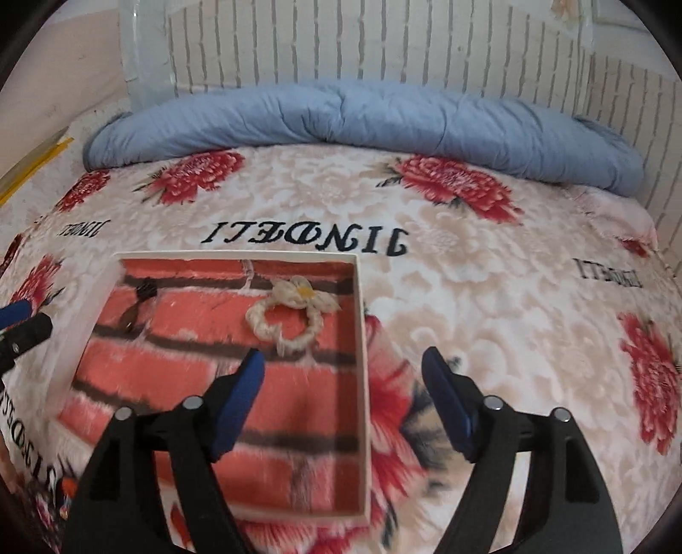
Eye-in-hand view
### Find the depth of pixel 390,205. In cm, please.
~38.9 cm

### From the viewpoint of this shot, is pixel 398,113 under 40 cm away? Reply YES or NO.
NO

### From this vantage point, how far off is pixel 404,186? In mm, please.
~442 mm

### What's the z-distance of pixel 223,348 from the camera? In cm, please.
~22.3 cm

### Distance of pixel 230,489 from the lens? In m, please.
~0.139 m

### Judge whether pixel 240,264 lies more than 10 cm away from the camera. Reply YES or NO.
YES

